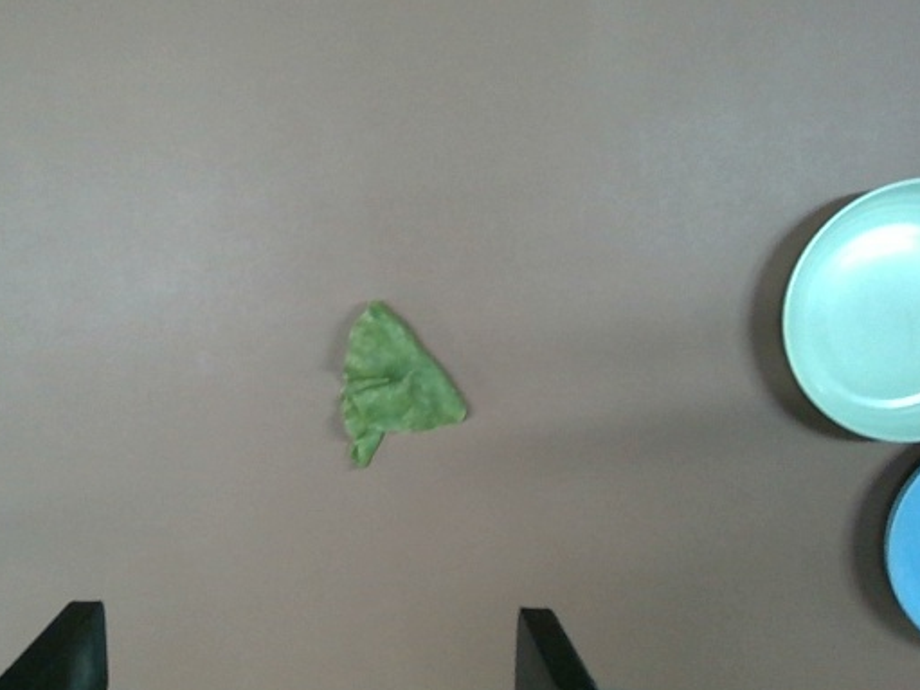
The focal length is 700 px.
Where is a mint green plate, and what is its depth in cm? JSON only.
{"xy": [865, 308], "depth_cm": 53.4}
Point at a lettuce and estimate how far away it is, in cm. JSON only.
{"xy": [391, 391], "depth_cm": 55.1}
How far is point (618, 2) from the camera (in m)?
0.523
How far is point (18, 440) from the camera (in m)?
0.581
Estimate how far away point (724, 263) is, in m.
0.545
